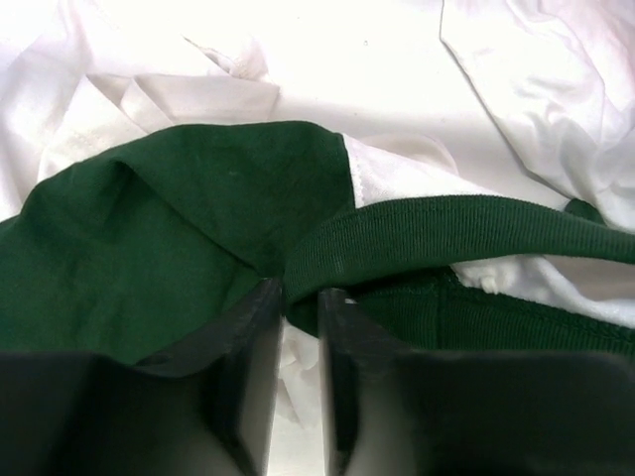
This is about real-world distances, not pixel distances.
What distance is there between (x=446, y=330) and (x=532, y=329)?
2.6cm

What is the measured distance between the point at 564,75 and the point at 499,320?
0.31 m

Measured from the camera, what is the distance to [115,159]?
0.15 m

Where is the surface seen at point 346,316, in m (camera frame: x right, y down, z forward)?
(0.009, 0.019, 0.101)

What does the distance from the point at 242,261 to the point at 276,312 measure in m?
0.04

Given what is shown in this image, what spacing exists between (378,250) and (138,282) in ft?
0.37

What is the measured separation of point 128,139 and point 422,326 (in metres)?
0.19

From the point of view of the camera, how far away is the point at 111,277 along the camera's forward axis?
17.8 cm

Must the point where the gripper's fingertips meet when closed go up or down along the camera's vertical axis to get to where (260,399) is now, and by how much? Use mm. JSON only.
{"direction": "down", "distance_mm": 30}

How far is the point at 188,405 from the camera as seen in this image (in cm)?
5.3

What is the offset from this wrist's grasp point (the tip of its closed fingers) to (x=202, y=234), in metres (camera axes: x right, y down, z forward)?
(-0.042, -0.021, 0.016)

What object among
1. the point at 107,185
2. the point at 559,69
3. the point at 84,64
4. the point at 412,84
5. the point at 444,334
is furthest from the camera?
the point at 559,69

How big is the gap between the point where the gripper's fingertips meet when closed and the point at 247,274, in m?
0.03

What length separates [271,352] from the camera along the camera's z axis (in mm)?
136

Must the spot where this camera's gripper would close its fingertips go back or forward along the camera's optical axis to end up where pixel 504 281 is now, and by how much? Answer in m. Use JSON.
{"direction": "back", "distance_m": 0.023}

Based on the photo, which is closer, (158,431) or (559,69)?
(158,431)

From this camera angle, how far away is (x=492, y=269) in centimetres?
12.8

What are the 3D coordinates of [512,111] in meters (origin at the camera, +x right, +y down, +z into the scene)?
(0.168, -0.112, 0.325)

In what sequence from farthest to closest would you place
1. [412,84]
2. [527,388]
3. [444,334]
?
[412,84], [444,334], [527,388]

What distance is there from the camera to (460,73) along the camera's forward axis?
319 mm

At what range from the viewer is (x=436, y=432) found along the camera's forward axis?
3.0 cm

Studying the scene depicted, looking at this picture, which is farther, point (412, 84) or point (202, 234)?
point (412, 84)

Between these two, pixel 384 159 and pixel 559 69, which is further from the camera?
pixel 559 69

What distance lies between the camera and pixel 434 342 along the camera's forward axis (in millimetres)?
136

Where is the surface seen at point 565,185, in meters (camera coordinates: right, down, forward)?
(0.223, -0.051, 0.341)

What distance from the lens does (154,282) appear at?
0.17 m

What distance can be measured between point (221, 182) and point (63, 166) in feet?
0.38
